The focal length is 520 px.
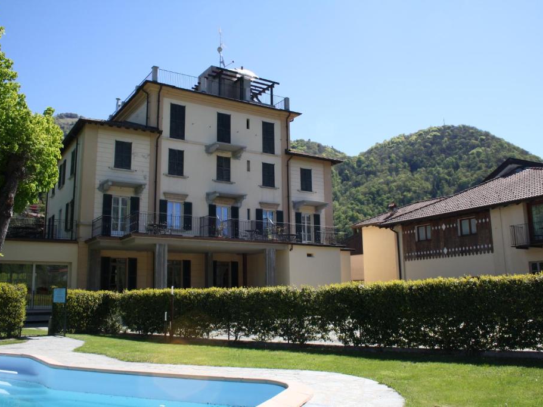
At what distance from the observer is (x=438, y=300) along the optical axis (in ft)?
40.5

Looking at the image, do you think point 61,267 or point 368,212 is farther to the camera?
point 368,212

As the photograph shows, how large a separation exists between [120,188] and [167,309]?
11.2 meters

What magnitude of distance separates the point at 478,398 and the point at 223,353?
721 centimetres

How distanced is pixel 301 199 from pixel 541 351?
2165cm

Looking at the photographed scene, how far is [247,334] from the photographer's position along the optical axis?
15.6 m

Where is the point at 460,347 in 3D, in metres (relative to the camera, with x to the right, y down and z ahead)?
(4.32, 3.30, 11.96)

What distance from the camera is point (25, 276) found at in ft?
78.9

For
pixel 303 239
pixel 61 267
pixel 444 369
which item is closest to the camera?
pixel 444 369

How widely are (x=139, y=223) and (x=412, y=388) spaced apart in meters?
19.8

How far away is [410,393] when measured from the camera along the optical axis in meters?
8.23

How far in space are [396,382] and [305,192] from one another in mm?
23550

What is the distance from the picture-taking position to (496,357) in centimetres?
1140

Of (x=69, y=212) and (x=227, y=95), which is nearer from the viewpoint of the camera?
(x=69, y=212)

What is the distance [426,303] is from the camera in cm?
1252

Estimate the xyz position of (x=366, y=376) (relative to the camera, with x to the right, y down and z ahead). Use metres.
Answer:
(1.79, 3.25, 9.82)

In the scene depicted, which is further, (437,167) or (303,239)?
(437,167)

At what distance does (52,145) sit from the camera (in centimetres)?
2090

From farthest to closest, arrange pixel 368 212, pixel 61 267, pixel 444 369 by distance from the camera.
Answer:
1. pixel 368 212
2. pixel 61 267
3. pixel 444 369

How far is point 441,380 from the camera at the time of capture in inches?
361

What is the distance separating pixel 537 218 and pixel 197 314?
18.7 meters

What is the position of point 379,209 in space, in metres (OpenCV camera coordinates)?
(13.90, 0.77, 67.34)

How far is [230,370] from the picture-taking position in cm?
1049
